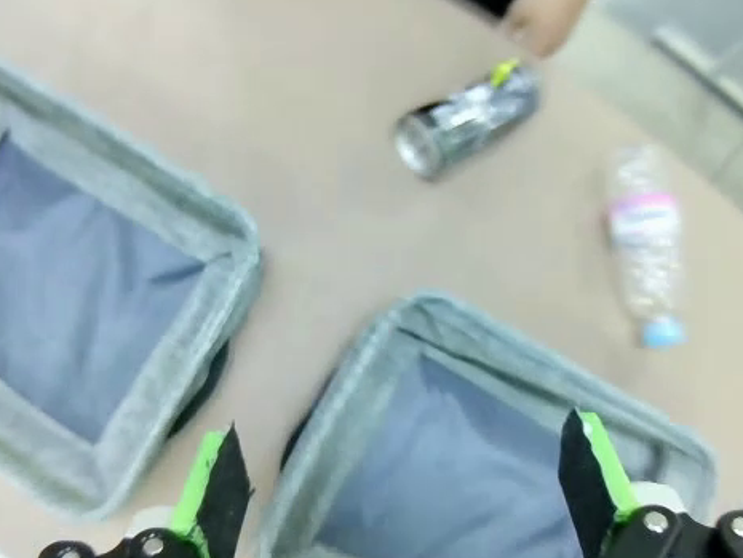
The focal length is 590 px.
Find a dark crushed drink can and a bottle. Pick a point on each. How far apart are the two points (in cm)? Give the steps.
Dark crushed drink can: at (440, 135), depth ~ 41.8 cm
Bottle: at (646, 224), depth ~ 44.5 cm
Difference across the image ~ 18.3 cm
Depth difference = 44.5 - 41.8 = 2.7 cm
Total distance = sqrt(difference across the image**2 + depth difference**2) = sqrt(18.3**2 + 2.7**2) = 18.5 cm
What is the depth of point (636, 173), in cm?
47.0
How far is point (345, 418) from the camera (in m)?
0.402
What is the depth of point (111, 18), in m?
0.432
